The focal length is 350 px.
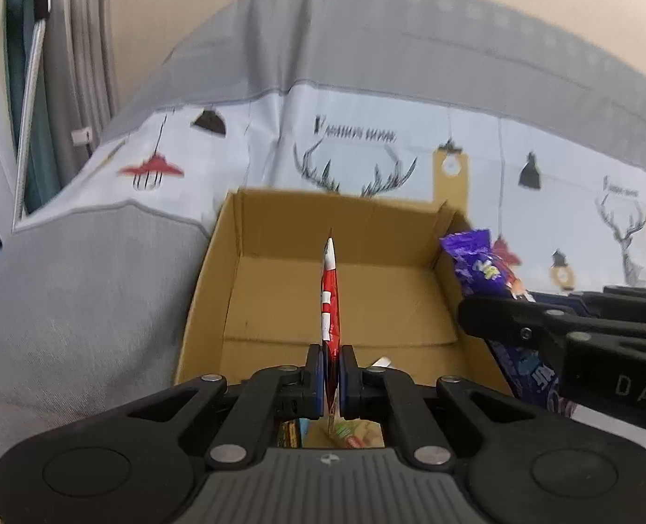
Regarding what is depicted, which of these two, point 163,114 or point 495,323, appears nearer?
point 495,323

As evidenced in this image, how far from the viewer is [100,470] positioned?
47 millimetres

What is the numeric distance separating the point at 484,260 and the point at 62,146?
2.633 ft

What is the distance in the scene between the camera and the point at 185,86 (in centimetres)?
51.4

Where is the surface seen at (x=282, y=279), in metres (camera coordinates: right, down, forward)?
(-0.050, 0.021, 0.423)

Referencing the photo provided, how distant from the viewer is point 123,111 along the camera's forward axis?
513 mm

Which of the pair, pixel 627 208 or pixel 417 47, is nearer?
pixel 417 47

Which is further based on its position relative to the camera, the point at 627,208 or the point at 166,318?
the point at 627,208

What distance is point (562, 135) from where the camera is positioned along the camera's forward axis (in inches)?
20.75

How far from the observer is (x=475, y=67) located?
0.506 meters

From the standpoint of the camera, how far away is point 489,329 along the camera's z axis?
131 mm

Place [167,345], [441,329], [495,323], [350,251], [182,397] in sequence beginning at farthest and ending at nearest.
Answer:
[350,251] → [441,329] → [167,345] → [495,323] → [182,397]

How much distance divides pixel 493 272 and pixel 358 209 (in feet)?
0.913

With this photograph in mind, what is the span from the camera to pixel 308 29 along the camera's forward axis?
1.605ft

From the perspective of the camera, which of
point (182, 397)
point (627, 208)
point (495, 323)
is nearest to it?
point (182, 397)

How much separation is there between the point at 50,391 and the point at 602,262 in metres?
0.819

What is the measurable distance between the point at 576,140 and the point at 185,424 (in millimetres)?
764

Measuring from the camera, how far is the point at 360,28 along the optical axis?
1.626 ft

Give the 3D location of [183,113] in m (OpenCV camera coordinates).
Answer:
(-0.217, -0.230, 0.474)

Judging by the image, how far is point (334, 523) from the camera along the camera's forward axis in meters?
0.042

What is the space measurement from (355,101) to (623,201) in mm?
626

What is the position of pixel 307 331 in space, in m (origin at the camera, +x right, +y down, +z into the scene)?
(-0.017, 0.075, 0.373)

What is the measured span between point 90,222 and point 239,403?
27.9 centimetres
